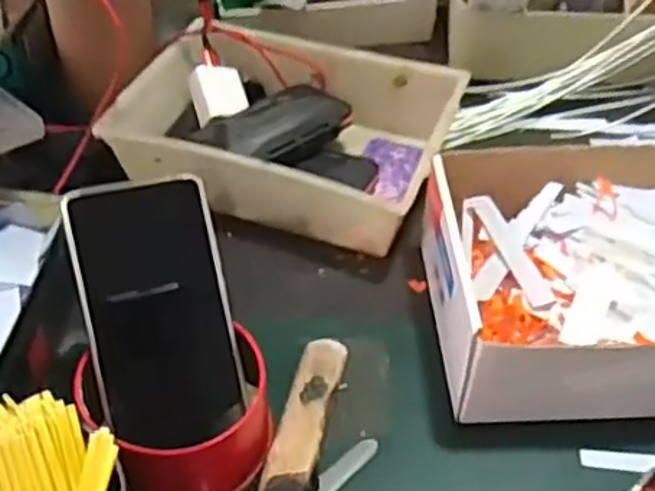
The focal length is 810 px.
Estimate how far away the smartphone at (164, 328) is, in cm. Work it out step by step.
Opposite edges: (128, 182), (182, 448)
Actual size parallel to the image plane: about 15.0 cm
Apparent size = sqrt((182 - 128)^2 + (448 - 182)^2) = 271 px
Depth = focal length * actual size / apparent size = 810 * 15.0 / 271 = 44.8 cm
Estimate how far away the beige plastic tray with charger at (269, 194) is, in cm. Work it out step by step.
Opposite edges: (120, 93), (425, 178)
Actual size parallel to the image plane: about 24.6 cm
Apparent size = sqrt((425 - 120)^2 + (178 - 93)^2) = 317 px
Depth = focal length * actual size / apparent size = 810 * 24.6 / 317 = 62.9 cm
